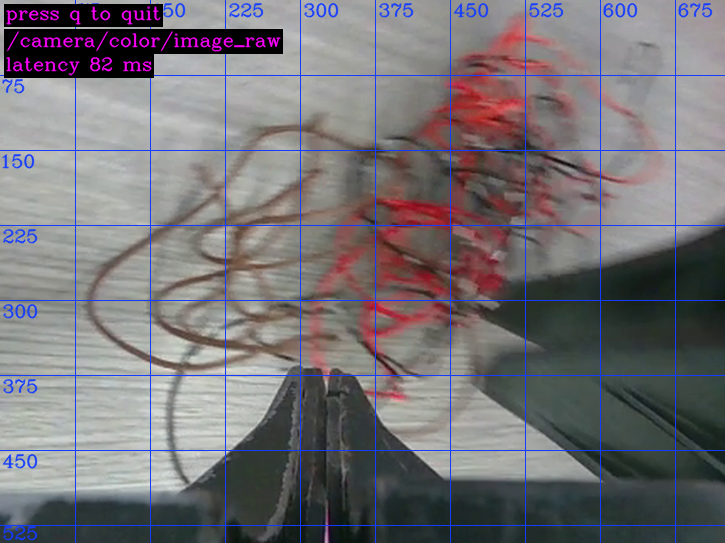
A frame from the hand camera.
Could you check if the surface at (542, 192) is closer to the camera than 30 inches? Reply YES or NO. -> YES.
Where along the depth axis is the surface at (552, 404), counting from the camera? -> Roughly 7.5 inches.
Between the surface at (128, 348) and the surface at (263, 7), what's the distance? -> Just about 4.6 inches.
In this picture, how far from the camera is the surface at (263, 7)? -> It's 8.5 inches away.
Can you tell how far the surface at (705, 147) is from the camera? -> 15.6 inches from the camera.
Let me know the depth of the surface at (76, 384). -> Close to 7.6 inches.
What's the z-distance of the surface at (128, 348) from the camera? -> It's roughly 8.0 inches from the lens.
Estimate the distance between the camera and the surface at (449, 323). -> 11.3 inches, roughly.
